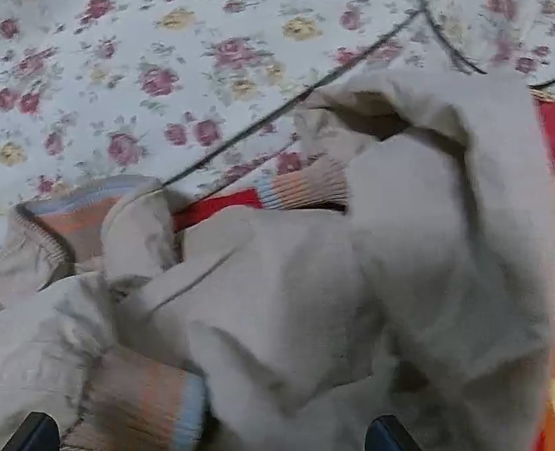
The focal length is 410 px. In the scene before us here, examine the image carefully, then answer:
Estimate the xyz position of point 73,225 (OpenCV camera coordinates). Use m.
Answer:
(-0.155, -0.004, 0.288)

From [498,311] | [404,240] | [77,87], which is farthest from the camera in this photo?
[77,87]

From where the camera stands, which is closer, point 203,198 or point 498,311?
point 498,311

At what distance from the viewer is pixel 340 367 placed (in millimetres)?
159

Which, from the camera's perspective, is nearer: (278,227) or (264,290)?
(264,290)

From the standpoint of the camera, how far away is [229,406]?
143mm

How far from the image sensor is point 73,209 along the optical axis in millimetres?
288

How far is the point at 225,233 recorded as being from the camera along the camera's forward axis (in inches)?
9.75

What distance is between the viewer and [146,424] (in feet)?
0.434

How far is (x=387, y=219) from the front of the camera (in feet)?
0.515

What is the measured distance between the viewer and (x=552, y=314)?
0.333 ft

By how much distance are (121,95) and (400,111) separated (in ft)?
0.736

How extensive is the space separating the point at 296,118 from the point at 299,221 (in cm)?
10.9

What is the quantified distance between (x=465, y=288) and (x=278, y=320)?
0.292 ft

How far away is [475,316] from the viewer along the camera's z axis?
0.121 meters

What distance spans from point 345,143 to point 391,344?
12.8 centimetres

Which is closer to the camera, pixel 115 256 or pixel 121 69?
pixel 115 256

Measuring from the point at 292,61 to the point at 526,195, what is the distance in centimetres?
23.5

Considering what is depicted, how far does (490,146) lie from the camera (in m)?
0.118

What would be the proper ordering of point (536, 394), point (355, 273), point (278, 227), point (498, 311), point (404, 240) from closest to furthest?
1. point (536, 394)
2. point (498, 311)
3. point (404, 240)
4. point (355, 273)
5. point (278, 227)

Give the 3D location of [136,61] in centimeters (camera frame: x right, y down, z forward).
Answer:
(-10.8, -13.9, 30.2)

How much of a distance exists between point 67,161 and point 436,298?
291 millimetres

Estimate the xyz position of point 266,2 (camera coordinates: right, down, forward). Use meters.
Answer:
(-0.001, -0.188, 0.306)
